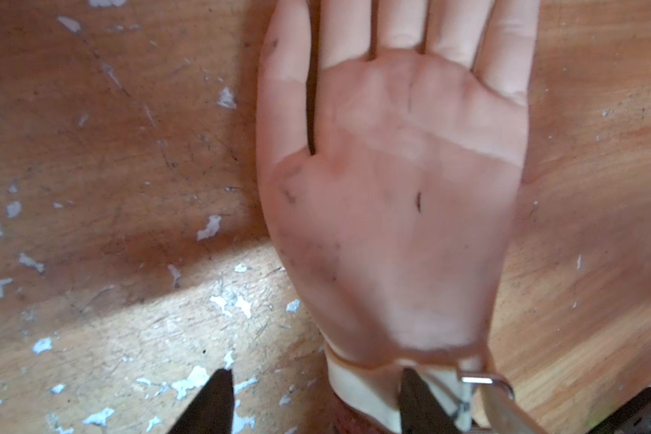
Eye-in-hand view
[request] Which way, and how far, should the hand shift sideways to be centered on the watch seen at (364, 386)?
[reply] right 0.017 m
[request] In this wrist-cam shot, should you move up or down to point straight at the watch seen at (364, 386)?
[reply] down
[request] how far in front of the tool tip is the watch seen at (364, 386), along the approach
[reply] 0.008 m
